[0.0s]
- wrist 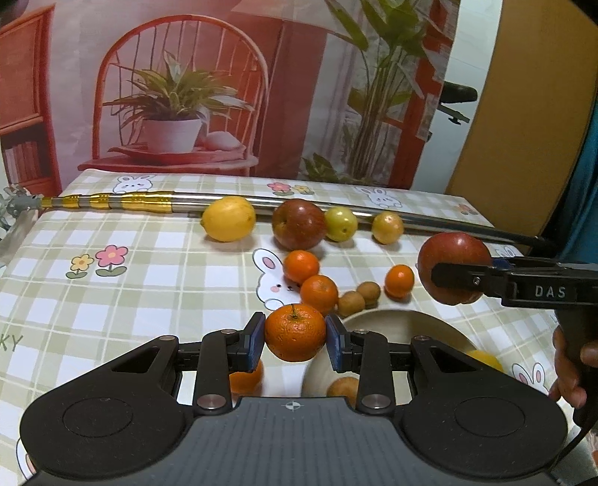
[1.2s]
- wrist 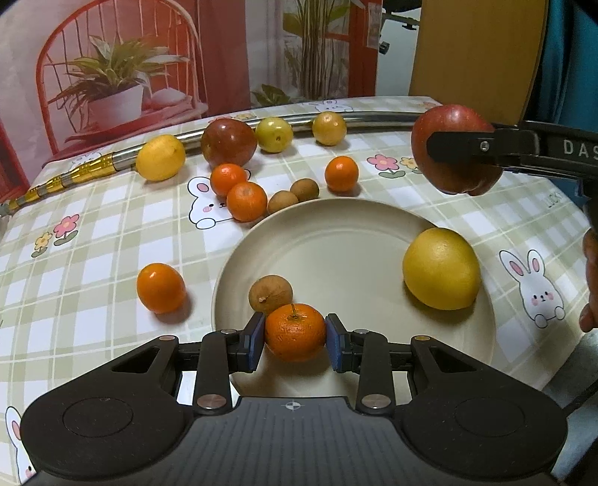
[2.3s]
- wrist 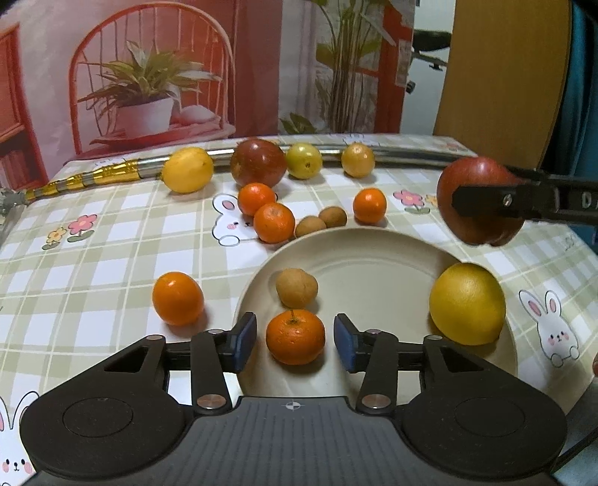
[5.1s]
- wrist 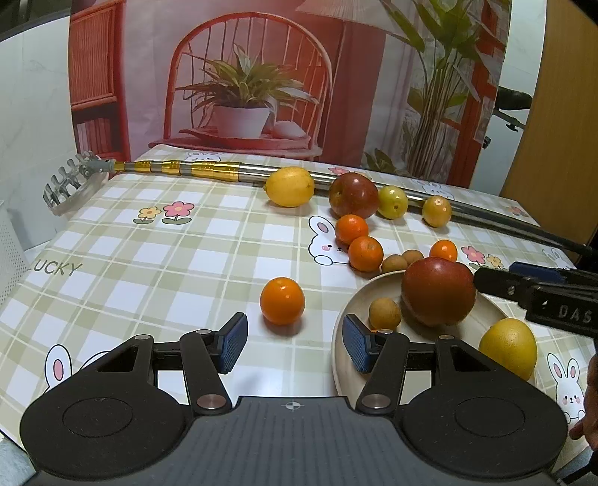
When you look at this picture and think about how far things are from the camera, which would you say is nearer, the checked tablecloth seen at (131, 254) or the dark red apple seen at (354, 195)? The checked tablecloth
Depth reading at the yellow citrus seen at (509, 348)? 6.3 inches
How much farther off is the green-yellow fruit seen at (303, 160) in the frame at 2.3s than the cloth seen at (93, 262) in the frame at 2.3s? 4.1 inches
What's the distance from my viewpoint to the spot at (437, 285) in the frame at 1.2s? 6.3 inches
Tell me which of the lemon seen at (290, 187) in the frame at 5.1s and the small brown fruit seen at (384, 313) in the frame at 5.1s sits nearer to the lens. The small brown fruit
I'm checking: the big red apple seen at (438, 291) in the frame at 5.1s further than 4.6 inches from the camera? Yes
